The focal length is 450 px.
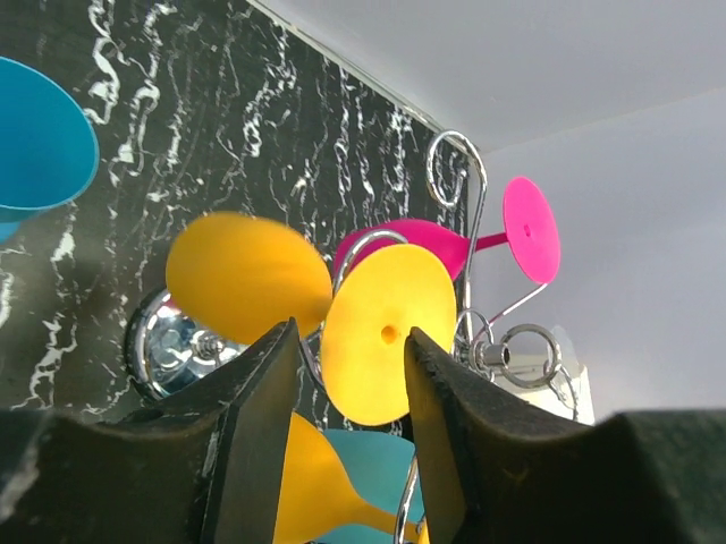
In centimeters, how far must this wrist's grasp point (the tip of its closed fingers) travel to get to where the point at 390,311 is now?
3.1

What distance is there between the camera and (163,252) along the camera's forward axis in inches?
17.78

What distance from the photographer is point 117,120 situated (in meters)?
0.43

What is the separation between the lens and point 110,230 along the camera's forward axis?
0.42 meters

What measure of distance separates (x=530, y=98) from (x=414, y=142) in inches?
8.78

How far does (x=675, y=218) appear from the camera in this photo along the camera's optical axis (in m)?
0.73

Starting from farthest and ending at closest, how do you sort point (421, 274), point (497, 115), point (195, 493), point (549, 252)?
point (497, 115) > point (549, 252) > point (421, 274) > point (195, 493)

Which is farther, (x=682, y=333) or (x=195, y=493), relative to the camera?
(x=682, y=333)

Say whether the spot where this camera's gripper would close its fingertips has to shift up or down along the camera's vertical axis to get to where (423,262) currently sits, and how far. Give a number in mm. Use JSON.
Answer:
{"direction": "up", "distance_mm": 24}

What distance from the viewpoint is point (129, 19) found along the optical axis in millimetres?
447

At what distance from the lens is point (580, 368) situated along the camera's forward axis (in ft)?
2.21

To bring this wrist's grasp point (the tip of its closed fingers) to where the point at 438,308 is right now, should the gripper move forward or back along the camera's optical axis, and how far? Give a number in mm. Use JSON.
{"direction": "forward", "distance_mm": 44}

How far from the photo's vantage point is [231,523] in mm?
79

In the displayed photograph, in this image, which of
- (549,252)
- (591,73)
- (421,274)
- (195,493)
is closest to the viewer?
(195,493)

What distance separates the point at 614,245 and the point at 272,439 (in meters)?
0.83

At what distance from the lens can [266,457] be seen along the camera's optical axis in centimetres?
10.6

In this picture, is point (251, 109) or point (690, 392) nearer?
point (251, 109)

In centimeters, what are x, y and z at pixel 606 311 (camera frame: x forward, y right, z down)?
(77.5, 44.2, 6.3)

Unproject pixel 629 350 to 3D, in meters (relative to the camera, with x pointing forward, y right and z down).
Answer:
(0.740, 0.462, 0.127)

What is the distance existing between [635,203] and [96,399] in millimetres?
855

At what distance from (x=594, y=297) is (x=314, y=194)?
1.770ft

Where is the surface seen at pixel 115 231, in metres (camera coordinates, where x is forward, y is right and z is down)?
(0.419, -0.228, -0.041)

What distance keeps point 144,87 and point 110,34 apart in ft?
0.18

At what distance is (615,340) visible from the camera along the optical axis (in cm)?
75.7

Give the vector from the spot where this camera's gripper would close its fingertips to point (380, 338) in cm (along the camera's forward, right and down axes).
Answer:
(2.5, 1.2, 0.6)

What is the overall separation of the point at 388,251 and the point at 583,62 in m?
0.71

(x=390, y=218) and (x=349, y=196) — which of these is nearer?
(x=349, y=196)
